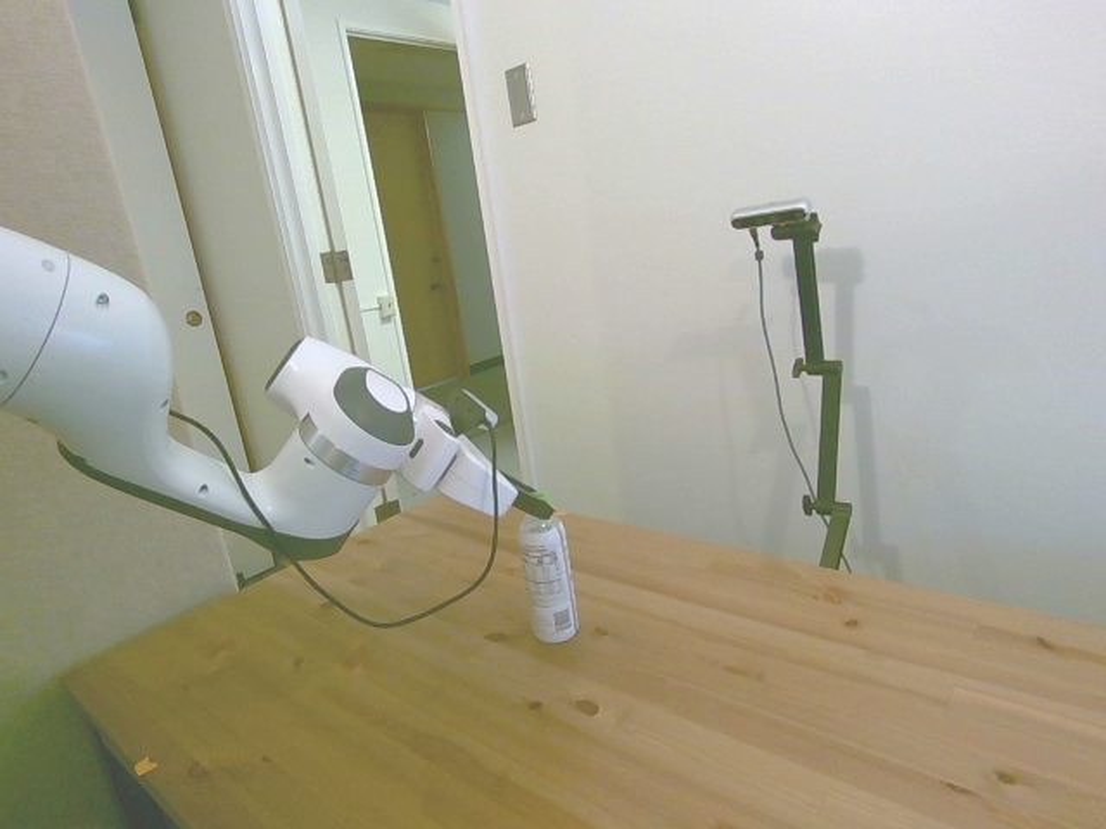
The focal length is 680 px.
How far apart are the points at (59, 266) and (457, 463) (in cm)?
36.6
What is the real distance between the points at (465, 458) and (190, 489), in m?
0.25
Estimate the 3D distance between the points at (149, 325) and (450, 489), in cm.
31.3
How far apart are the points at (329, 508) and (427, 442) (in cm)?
12.4
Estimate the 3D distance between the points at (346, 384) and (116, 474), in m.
0.19
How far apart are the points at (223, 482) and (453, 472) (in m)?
0.21
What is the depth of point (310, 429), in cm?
60.2
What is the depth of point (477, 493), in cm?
69.2
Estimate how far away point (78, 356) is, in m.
0.42
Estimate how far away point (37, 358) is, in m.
0.42
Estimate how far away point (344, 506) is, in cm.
61.5
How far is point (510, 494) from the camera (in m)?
0.71
